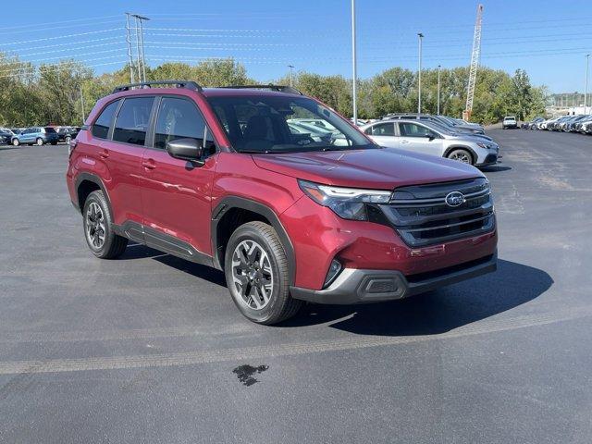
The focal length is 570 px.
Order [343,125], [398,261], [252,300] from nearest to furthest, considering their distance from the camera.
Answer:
[398,261]
[252,300]
[343,125]

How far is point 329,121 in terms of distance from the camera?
5684 millimetres

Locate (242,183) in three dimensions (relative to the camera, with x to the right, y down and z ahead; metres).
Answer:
(-0.41, -0.29, 4.40)

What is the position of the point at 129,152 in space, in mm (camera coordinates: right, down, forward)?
(-1679, -702, 5777)

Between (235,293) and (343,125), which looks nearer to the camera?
(235,293)

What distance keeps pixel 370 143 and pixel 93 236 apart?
350cm

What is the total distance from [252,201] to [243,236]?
32cm

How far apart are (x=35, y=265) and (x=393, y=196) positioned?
15.1 feet

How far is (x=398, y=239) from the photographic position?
387cm

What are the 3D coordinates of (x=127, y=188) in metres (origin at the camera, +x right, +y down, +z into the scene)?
(-1.71, -0.34, 5.82)

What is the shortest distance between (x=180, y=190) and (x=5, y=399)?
219cm

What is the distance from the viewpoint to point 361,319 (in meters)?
4.69

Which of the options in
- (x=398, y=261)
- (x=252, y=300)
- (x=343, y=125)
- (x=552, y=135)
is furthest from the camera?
(x=552, y=135)

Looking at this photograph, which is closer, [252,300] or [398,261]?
[398,261]

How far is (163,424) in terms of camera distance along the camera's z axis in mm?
3145

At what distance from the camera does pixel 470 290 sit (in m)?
5.32

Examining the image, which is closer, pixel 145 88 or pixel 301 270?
pixel 301 270

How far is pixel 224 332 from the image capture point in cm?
444

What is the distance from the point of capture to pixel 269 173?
13.9 ft

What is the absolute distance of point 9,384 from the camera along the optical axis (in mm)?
3650

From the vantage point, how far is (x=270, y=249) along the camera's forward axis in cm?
421

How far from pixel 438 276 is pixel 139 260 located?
12.6 ft

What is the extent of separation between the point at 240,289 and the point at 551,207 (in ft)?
23.7
